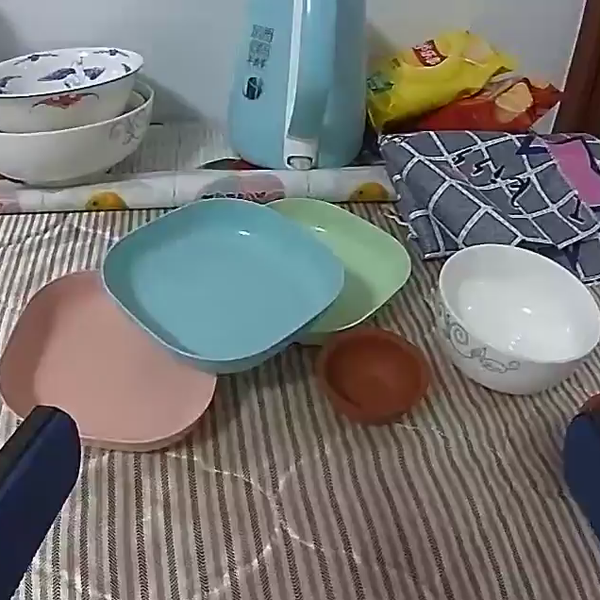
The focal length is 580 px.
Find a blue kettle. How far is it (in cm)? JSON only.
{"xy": [301, 62], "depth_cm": 46.5}
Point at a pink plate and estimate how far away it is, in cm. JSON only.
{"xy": [103, 370], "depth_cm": 35.9}
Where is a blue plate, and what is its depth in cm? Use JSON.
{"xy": [225, 284], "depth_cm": 39.4}
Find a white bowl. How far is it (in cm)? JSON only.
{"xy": [518, 318], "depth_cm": 42.5}
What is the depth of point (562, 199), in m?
0.537
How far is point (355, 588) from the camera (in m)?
0.268
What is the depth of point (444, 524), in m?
0.303
